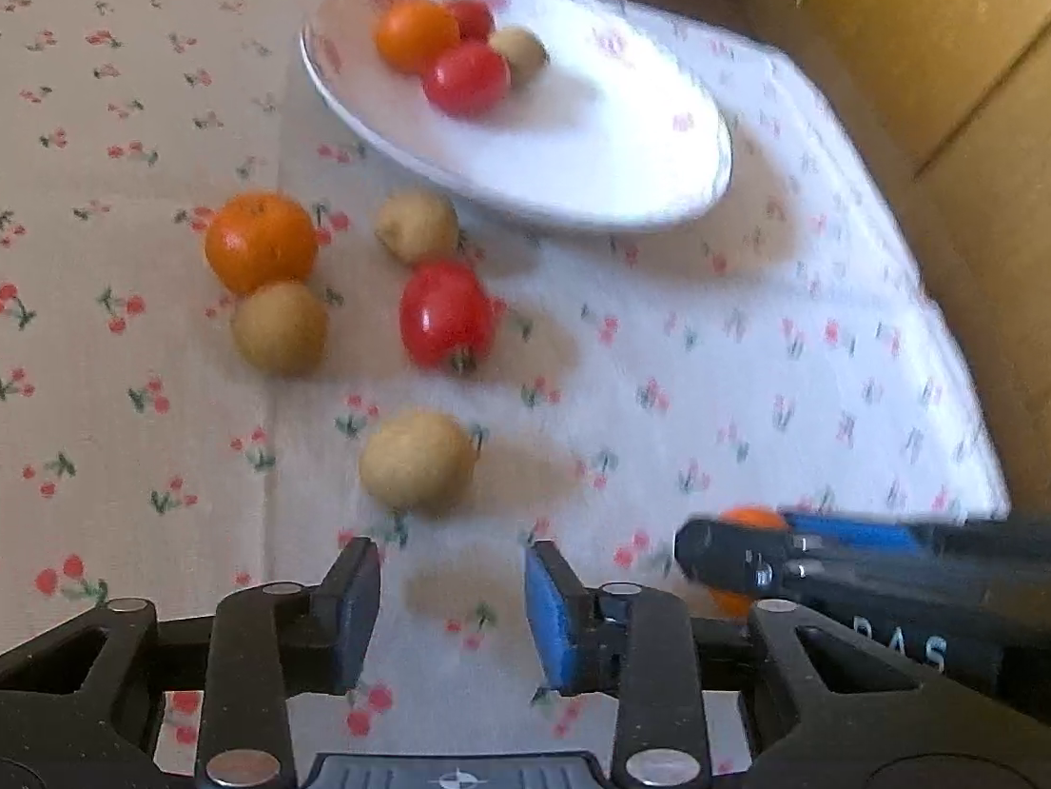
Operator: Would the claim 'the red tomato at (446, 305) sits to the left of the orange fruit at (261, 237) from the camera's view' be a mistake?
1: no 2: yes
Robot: 2: yes
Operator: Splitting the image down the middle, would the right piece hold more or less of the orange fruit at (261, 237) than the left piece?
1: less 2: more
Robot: 1: less
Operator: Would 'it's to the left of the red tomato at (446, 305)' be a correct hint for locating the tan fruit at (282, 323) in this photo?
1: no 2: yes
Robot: 2: yes
